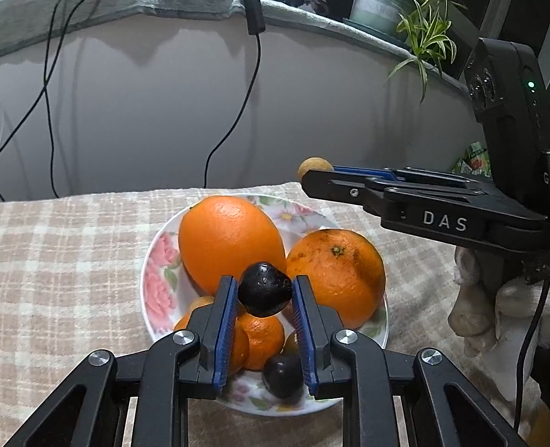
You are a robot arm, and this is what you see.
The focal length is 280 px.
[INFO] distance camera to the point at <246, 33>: 31 cm.
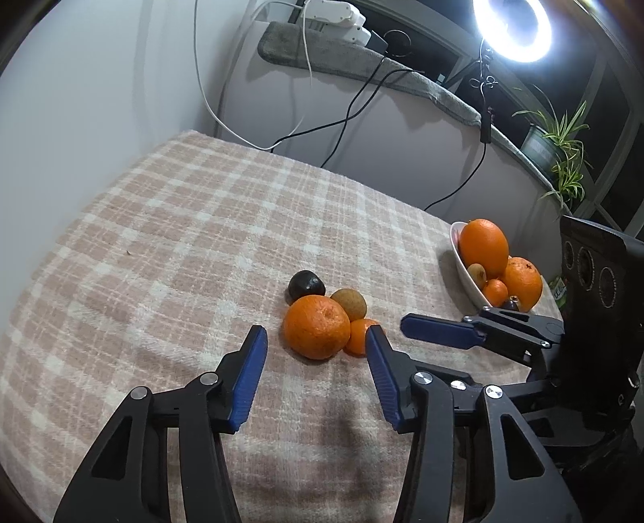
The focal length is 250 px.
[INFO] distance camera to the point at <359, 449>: 11 cm.
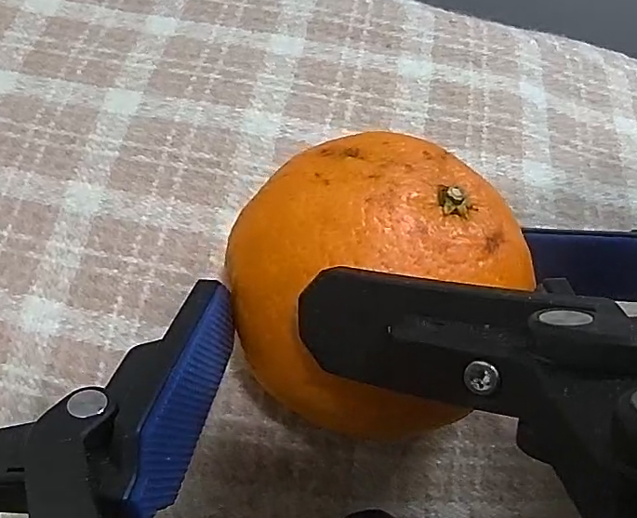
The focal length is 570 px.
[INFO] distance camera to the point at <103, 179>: 17 cm.
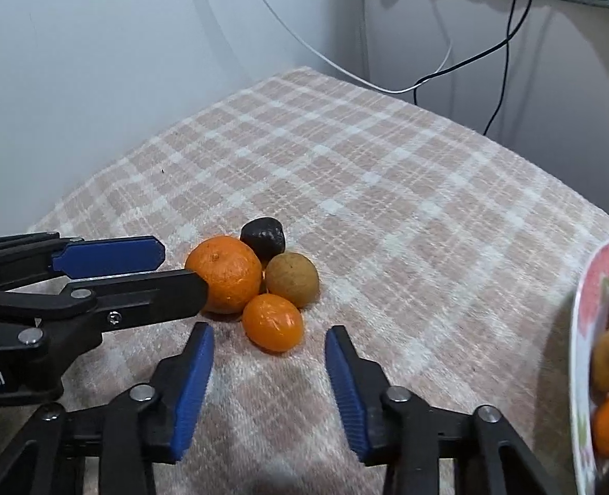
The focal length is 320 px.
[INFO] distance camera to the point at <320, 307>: 16 cm.
